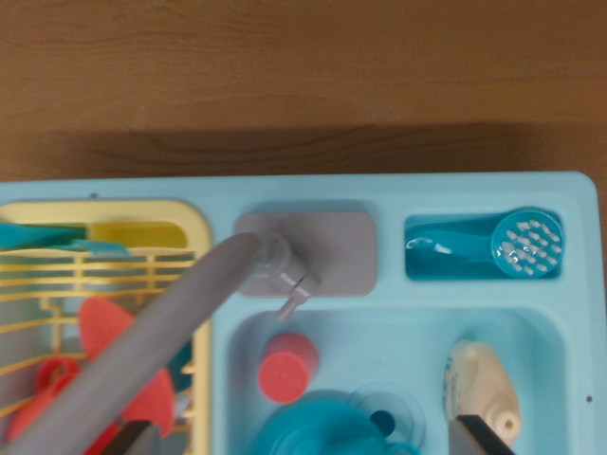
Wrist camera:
1. Give me the range from the camera to the red cup near (287, 365).
a. 55.3 cm
b. 34.9 cm
b
2. Find the distance between the grey faucet near (171, 341) and the camera.
a. 6.8 cm
b. 11.4 cm
c. 31.8 cm
d. 19.0 cm
d
3. How far is the red cup near (287, 365) away from the blue brush near (517, 243)?
a. 6.0 cm
b. 15.2 cm
c. 9.6 cm
b
4. Pick the farther one: the detergent near (477, 376) or point (198, 73).
a. point (198, 73)
b. the detergent near (477, 376)
a
5. What's the length of the vector from point (465, 271) to the teal dish near (318, 427)?
a. 14.2 cm
b. 7.8 cm
a
6. Of the teal dish near (318, 427) and the blue brush near (517, 243), which sits deeper in the scene?
a. the blue brush
b. the teal dish
b
7. If you measured straight from the detergent near (477, 376) to the grey faucet near (171, 341) with a ruler, what would you get?
a. 10.9 cm
b. 20.8 cm
b
8. From the camera, how far is the light-blue sink basin near (559, 380)?
a. 18.0 cm
b. 35.0 cm
b
